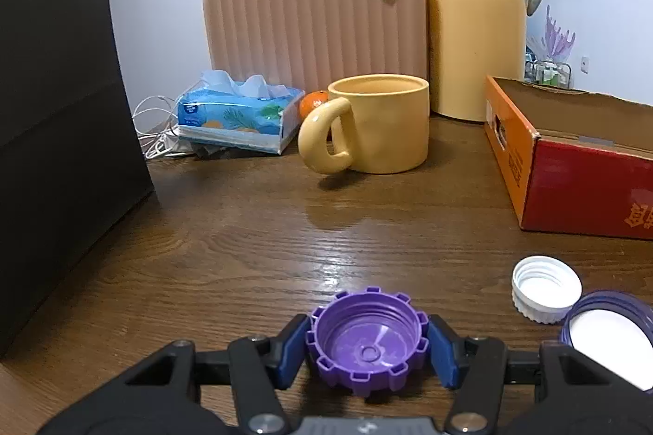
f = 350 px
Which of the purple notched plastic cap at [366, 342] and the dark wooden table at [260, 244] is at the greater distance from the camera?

dark wooden table

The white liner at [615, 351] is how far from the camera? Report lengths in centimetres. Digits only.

14.4

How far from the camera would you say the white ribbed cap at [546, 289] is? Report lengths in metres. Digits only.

0.173

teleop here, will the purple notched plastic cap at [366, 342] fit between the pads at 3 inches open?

yes

